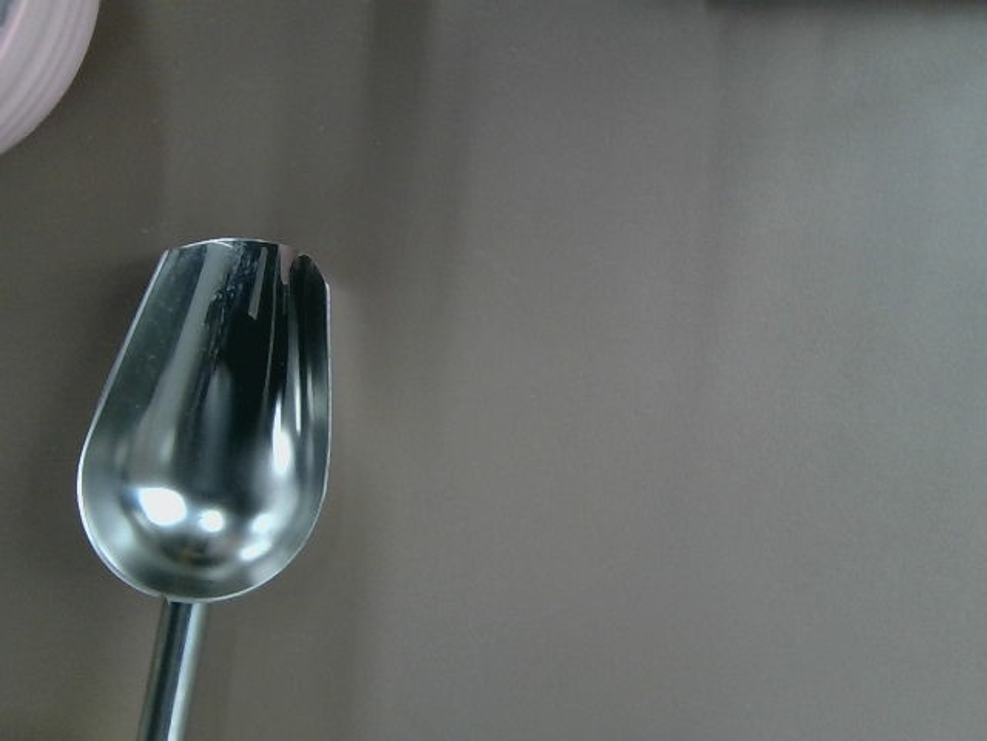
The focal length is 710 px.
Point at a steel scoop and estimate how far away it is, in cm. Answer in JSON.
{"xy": [208, 434], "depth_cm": 29.1}
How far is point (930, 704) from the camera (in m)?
0.344
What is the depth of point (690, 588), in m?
0.336
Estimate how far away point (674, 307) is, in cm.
32.1
